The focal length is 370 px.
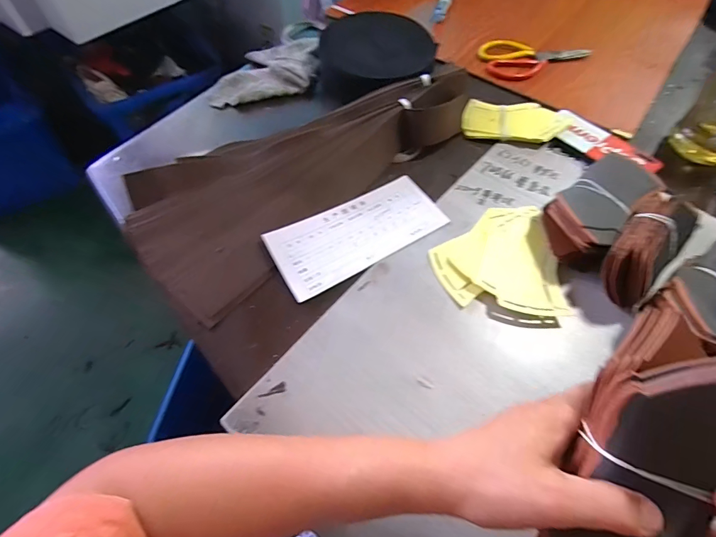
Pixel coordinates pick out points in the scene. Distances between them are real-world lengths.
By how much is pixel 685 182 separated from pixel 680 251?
0.545 feet

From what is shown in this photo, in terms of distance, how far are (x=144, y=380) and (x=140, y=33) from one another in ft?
4.112

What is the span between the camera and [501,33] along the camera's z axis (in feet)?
2.354

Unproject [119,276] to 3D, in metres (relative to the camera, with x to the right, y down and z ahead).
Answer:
(-0.934, 0.030, 1.466)

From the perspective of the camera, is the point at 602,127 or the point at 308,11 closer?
the point at 602,127

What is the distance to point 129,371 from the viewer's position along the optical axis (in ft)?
3.983

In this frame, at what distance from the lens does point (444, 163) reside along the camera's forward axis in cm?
51.6

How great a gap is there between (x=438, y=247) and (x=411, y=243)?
0.032 metres

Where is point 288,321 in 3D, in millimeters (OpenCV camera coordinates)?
(-72, 55, 391)

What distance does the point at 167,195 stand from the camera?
1.566ft

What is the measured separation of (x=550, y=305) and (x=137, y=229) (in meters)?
0.472

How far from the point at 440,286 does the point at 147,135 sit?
0.490 meters

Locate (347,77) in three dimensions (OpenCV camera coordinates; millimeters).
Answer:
(-16, -289, 555)

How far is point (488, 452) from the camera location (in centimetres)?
21.8

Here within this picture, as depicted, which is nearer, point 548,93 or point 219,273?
point 219,273

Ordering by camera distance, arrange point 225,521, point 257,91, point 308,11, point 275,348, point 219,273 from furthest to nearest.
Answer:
1. point 308,11
2. point 257,91
3. point 219,273
4. point 275,348
5. point 225,521

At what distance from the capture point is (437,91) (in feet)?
1.621

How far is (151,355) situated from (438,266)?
3.748 ft

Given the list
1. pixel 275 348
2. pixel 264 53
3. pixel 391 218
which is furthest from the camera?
pixel 264 53

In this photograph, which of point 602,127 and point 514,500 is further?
point 602,127

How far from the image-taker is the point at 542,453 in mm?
212

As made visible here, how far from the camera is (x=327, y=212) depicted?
462 mm

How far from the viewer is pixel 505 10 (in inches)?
29.25
